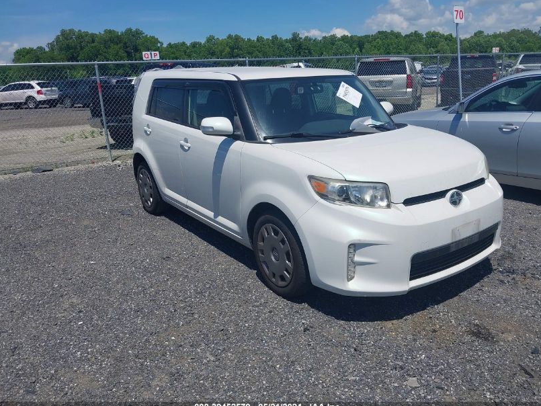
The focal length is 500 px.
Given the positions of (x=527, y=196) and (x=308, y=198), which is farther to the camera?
(x=527, y=196)

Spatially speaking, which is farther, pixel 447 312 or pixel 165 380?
pixel 447 312

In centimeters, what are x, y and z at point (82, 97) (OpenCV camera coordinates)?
(-515, -291, 1366)

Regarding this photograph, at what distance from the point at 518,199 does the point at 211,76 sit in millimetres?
4330

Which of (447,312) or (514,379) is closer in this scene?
(514,379)

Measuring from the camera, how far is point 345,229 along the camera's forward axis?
3393 millimetres

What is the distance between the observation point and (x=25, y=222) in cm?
665

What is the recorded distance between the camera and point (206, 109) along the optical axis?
4.89 m

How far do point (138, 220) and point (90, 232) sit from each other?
609 millimetres

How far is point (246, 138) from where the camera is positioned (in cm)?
426

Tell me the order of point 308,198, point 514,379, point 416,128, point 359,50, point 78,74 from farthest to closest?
point 359,50, point 78,74, point 416,128, point 308,198, point 514,379

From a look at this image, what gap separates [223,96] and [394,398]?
3.00 meters

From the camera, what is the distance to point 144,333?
3695mm

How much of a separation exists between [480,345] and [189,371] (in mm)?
1940

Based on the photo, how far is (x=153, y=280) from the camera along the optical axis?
4.60 m

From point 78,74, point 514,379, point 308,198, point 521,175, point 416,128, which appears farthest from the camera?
point 78,74

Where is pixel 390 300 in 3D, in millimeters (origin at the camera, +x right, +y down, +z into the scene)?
(964, 782, 4010)

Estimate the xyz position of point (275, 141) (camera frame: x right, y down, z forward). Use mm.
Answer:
(39, -514, 4158)

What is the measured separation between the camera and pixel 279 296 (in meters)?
4.11

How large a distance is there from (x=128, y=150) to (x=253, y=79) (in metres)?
8.03

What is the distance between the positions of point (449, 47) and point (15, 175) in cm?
7393

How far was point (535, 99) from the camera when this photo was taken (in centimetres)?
608

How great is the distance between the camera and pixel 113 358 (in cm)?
340
